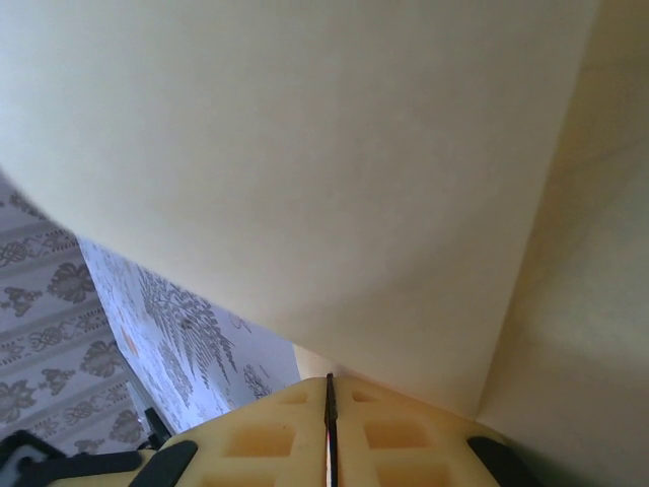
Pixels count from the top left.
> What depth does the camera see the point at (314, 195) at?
3.0 inches
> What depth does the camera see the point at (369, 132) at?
2.5 inches
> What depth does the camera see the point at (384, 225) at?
2.7 inches
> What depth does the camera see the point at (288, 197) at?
3.2 inches
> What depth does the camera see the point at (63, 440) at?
25.4 inches
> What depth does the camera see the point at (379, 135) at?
2.5 inches
